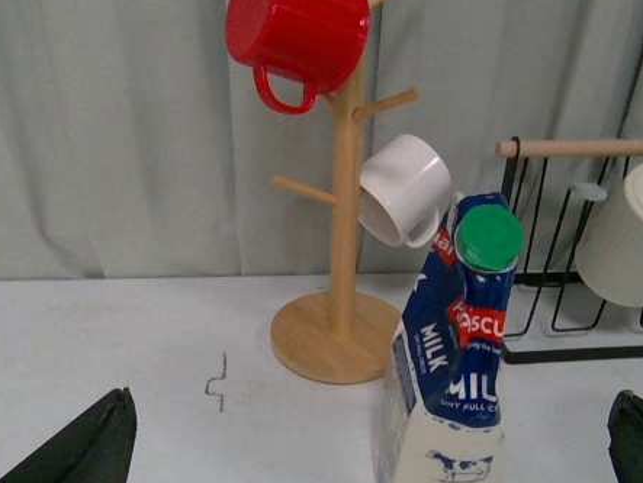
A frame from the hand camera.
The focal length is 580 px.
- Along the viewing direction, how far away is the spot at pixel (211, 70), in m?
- Approx. 0.481 m
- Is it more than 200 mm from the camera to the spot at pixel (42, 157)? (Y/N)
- Y
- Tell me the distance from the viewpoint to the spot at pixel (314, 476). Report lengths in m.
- Approx. 0.388 m
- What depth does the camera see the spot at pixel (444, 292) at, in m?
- Approx. 0.342 m
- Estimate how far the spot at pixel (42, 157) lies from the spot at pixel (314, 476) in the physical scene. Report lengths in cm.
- Approx. 36.1 cm
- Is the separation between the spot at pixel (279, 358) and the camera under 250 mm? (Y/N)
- N
